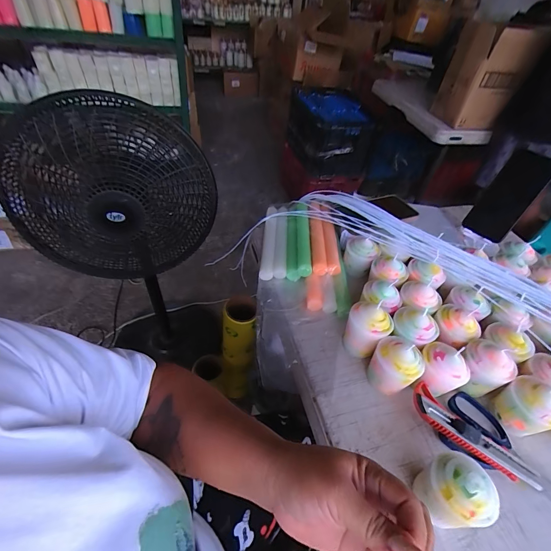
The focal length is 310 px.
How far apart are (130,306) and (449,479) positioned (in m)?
1.36

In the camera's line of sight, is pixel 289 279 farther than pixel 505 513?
Yes

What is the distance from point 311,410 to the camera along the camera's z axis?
1.258 feet

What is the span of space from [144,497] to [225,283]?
1.25 m

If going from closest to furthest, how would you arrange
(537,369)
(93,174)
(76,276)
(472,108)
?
1. (537,369)
2. (93,174)
3. (472,108)
4. (76,276)

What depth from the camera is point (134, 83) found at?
1688 millimetres

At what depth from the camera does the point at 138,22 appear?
1.38 metres

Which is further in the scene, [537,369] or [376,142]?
[376,142]

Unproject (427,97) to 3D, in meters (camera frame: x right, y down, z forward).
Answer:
(0.717, -0.837, 1.449)

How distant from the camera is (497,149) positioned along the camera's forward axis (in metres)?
1.13

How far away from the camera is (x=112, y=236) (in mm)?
692

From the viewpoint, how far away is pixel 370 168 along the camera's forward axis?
1704mm

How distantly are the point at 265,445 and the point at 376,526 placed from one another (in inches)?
3.73

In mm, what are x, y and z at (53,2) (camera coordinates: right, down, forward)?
(-958, -1179, 1327)

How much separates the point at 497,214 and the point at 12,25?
200.9 cm

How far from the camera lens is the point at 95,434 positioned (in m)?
0.21

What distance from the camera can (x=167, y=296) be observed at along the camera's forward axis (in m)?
1.39

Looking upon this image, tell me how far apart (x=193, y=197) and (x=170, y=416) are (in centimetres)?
55.6

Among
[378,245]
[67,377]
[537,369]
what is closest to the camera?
[67,377]

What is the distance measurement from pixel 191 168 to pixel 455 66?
1.04m

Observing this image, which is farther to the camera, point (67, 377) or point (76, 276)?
point (76, 276)

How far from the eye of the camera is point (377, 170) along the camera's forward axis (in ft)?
5.70

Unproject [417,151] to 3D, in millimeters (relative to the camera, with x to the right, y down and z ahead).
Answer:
(731, -638, 1582)
